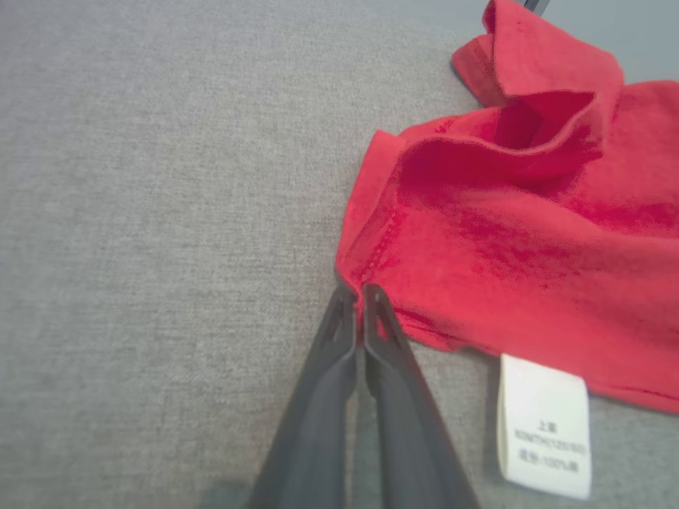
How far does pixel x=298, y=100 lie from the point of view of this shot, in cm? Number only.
15.9

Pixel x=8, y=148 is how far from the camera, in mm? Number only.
121

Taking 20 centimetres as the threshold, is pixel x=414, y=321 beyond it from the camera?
no

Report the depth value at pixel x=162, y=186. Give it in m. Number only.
0.121

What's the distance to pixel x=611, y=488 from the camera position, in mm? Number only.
94

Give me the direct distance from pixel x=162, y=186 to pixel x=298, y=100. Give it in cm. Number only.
7.3

